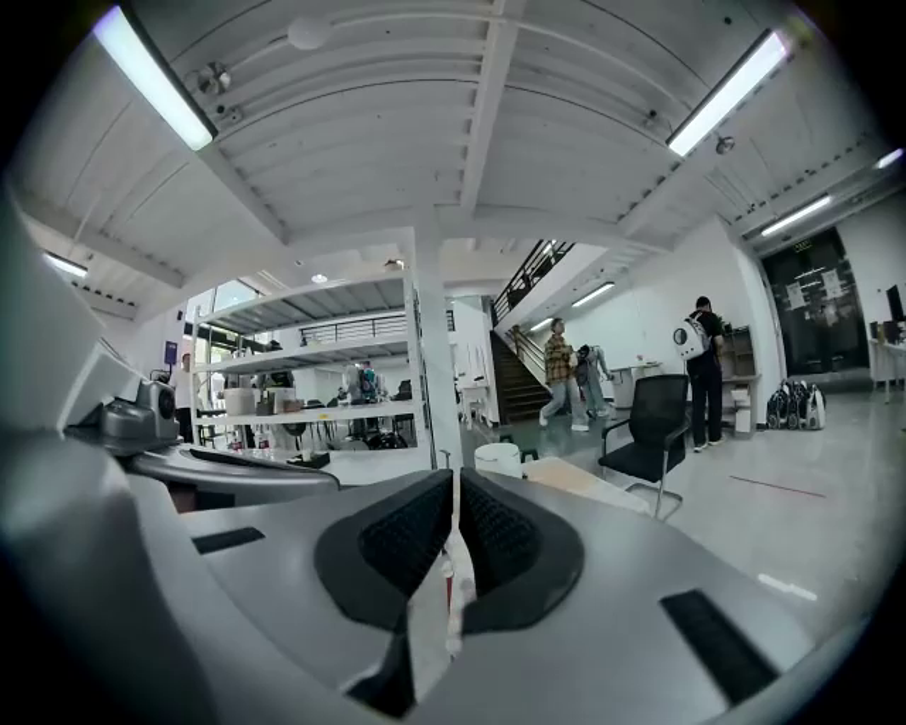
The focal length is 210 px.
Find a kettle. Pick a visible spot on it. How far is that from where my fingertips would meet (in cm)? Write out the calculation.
Where the fingertips would meet: at (441, 464), depth ≈ 10.7 cm
Kettle: at (496, 458), depth ≈ 55.0 cm
Forward = object depth − fingertip depth = 55.0 − 10.7 = 44.3 cm
Right of the fingertips ≈ 11.9 cm
Down from the fingertips ≈ 20.4 cm
Distance = √(forward² + right² + down²) = √(44.3² + 11.9² + 20.4²) = 50.2 cm
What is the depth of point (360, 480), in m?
1.082
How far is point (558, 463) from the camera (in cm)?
96.0
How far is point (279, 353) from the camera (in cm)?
117.2
